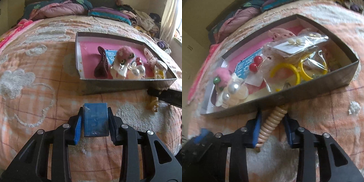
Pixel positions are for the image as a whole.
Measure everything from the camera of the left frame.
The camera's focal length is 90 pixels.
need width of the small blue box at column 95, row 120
28 mm
